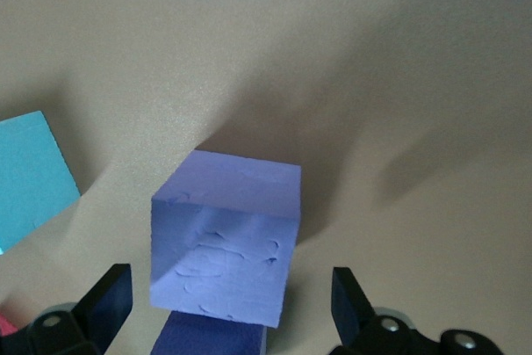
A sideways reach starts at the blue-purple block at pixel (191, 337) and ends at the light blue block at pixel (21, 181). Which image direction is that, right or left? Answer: left
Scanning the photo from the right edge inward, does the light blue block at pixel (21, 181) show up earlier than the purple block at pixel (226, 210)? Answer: no
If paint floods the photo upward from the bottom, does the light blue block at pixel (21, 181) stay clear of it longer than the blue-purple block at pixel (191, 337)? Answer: yes
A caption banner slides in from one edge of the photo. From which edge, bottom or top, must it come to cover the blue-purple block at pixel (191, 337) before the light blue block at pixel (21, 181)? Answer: bottom
